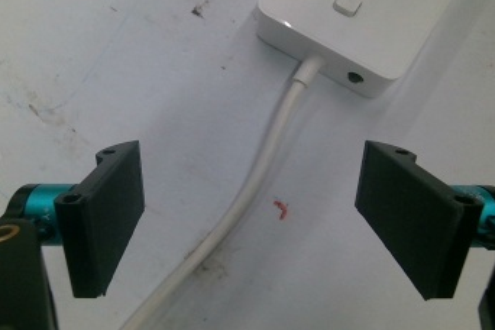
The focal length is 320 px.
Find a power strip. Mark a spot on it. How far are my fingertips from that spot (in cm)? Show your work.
Where the fingertips would meet: at (249, 178), depth ≈ 11.4 cm
Power strip: at (362, 23), depth ≈ 16.1 cm
Forward = object depth - fingertip depth = 16.1 - 11.4 = 4.7 cm
Right of the fingertips ≈ 6.2 cm
Down from the fingertips ≈ -7.6 cm
Distance = √(forward² + right² + down²) = √(4.7² + 6.2² + (-7.6)²) = 10.9 cm
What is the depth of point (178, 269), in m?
0.183
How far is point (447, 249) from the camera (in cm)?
7.3
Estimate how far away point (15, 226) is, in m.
0.067
